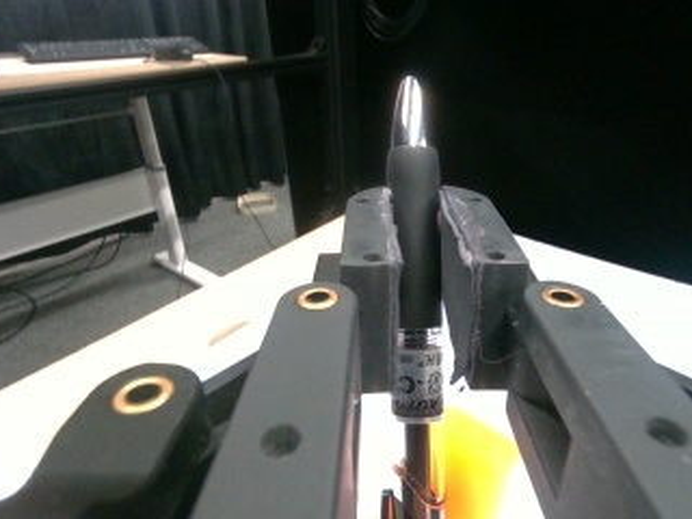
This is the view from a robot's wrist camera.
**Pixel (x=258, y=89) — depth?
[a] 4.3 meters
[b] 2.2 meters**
b

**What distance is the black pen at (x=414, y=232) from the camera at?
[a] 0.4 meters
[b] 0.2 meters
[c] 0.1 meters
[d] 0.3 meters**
c

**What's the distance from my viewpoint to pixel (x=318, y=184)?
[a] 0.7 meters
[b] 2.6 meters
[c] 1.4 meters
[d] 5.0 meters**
c

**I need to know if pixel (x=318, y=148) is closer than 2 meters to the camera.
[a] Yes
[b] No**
a

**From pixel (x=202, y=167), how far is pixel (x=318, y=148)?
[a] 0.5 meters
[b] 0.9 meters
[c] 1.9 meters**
b

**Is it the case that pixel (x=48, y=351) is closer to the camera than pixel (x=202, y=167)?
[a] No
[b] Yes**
b

